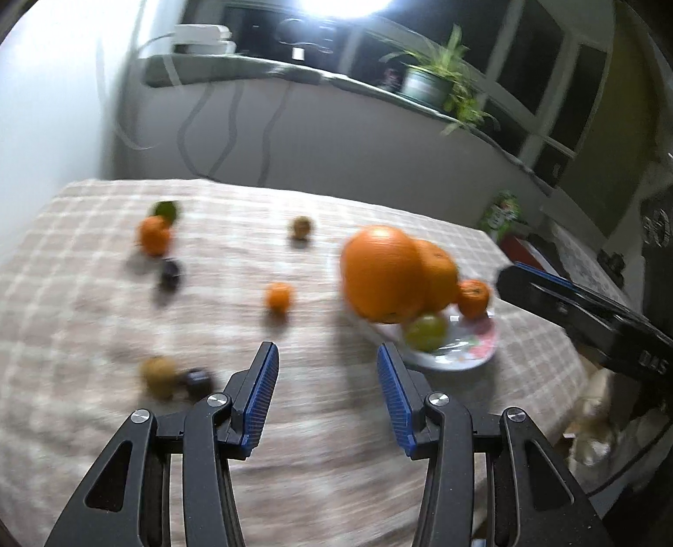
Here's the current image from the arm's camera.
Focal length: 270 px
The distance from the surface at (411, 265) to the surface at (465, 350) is 10.4 cm.
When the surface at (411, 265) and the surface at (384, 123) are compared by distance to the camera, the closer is the surface at (411, 265).
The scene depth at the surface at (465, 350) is 21.2 cm.
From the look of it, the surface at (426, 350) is 21.1 cm from the camera.
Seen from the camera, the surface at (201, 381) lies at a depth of 13.6 cm.
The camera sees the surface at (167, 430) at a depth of 6.0 cm.
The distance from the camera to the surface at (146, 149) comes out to 47.1 cm.
